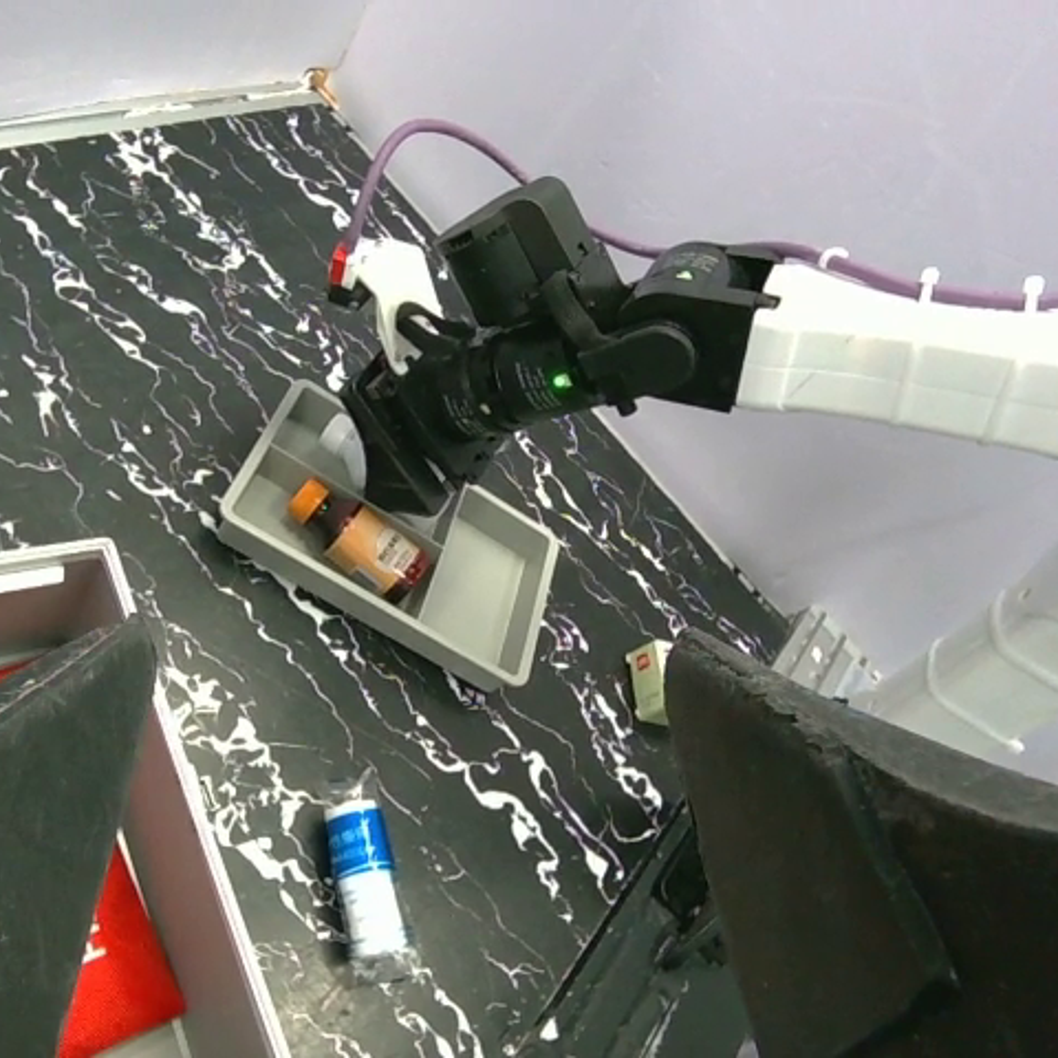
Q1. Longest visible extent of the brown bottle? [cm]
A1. Around 10.2 centimetres long.

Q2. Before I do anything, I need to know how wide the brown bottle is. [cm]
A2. I'd put it at 4.2 centimetres.

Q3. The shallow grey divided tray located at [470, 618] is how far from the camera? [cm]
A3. I'd estimate 63.6 centimetres.

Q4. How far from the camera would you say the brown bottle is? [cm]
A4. The brown bottle sits about 56.8 centimetres away.

